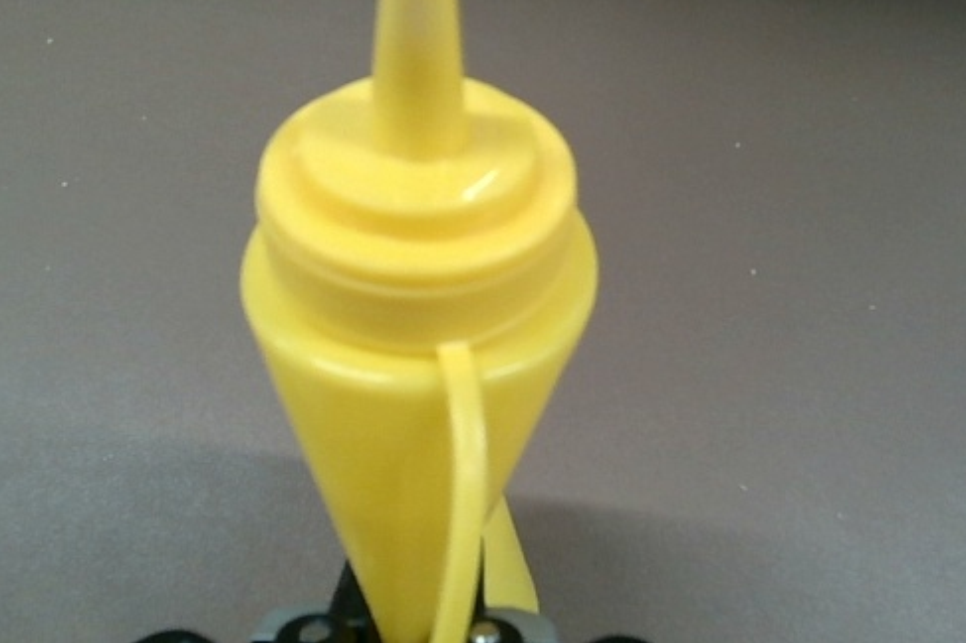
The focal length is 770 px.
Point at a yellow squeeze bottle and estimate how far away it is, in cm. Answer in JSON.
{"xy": [417, 282], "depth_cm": 9.1}
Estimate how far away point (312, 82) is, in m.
0.287
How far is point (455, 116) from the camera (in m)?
0.094
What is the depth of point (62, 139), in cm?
27.2
